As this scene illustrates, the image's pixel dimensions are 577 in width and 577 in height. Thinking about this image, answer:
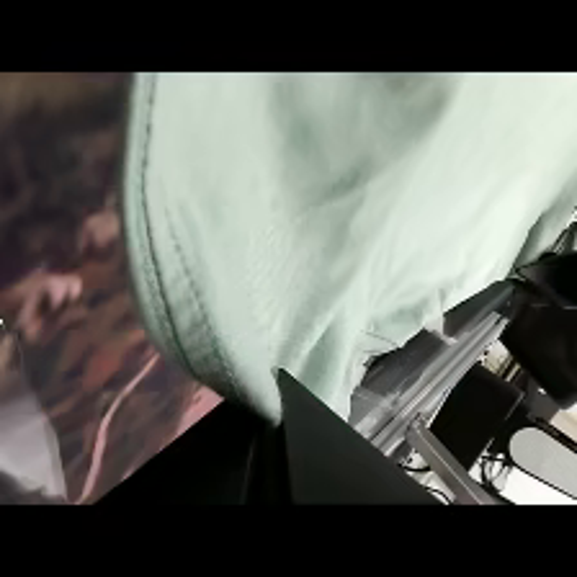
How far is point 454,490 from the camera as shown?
24.10 inches

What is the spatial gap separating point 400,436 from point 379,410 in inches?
4.72

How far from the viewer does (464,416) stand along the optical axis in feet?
2.570

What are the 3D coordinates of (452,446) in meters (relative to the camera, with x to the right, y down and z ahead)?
(0.237, 0.192, 0.800)

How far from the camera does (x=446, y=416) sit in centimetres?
79.5

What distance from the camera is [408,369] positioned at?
0.572 meters

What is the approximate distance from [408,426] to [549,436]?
0.207m

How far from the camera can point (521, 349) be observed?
2.131m

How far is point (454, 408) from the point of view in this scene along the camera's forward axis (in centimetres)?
78.8

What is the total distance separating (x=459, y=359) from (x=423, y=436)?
6.58 inches

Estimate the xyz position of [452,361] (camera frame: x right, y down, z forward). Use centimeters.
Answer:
(22.7, 7.9, 76.7)

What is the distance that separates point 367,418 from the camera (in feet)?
1.697

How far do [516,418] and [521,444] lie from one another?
0.104ft

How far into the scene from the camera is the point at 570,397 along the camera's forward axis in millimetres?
2069

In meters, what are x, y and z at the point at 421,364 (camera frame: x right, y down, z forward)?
(0.146, 0.064, 0.595)

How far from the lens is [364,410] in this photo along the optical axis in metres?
0.509
